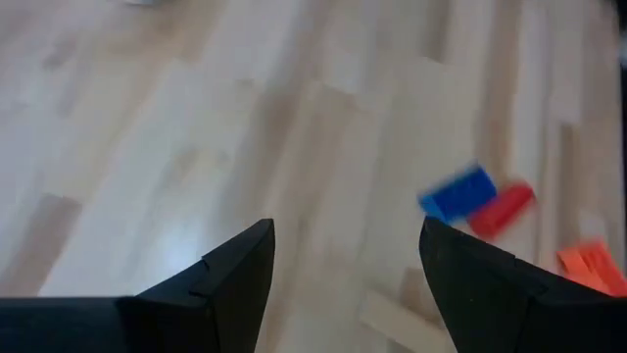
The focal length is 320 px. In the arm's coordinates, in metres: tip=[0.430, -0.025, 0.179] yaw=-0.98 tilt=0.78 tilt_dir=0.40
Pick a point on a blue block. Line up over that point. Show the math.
Blue block: pixel (458, 199)
Where the gripper would land: (292, 282)
Offset right in the image ≈ 0.142 m
Offset up in the image ≈ 0.070 m
Image right, in the arm's axes = (cos(yaw), sin(yaw)) = (cos(-0.98), sin(-0.98)) = (0.557, -0.830)
Image up, in the arm's axes = (-sin(yaw), cos(yaw)) = (0.830, 0.557)
Move = offset right × image right + offset up × image up = 0.142 × (0.557, -0.830) + 0.070 × (0.830, 0.557) = (0.137, -0.079) m
Target = tip + move = (0.430, -0.025) + (0.137, -0.079) = (0.567, -0.104) m
Distance to move = √(0.137² + (-0.079)²) = 0.158 m
Lined up before moving (within 0.02 m)? 0.158 ≥ 0.02, so no
